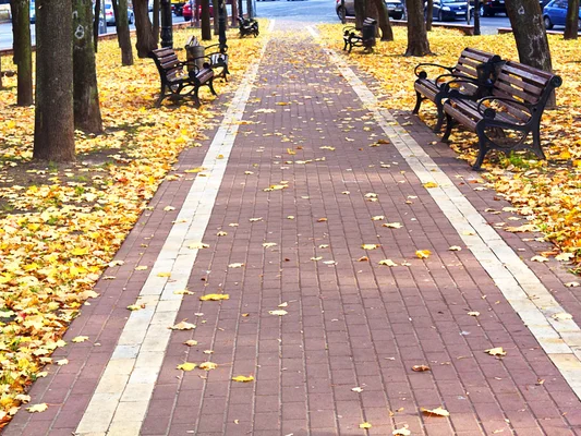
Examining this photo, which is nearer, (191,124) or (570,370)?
(570,370)

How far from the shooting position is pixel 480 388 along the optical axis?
4.89 m

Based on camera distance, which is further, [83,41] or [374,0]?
[374,0]

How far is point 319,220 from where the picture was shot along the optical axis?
8.40 metres

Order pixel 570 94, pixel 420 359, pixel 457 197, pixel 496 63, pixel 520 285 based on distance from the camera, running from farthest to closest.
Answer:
1. pixel 570 94
2. pixel 496 63
3. pixel 457 197
4. pixel 520 285
5. pixel 420 359

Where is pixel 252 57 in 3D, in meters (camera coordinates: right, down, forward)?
(-1.12, -4.71, 29.12)

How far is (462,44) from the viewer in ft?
98.8

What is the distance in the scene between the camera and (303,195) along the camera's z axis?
9398 millimetres

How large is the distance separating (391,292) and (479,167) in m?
4.34

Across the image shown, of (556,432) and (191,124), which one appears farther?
(191,124)

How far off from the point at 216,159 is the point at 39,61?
7.41 feet

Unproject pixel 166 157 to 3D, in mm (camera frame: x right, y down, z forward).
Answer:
(-1476, -718, 11808)

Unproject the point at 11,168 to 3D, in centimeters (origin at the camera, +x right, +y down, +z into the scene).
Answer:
(-314, -56, 1119)

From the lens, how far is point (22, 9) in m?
16.6

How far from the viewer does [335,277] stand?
22.3 feet

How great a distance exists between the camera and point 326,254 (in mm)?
7365

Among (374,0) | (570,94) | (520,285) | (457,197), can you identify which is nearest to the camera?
(520,285)

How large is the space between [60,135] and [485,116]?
15.6 ft

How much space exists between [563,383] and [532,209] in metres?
3.77

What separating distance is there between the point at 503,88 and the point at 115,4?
1831 cm

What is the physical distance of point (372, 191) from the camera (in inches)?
375

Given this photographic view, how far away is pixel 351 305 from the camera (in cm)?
618

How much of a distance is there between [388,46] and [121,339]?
26128 millimetres
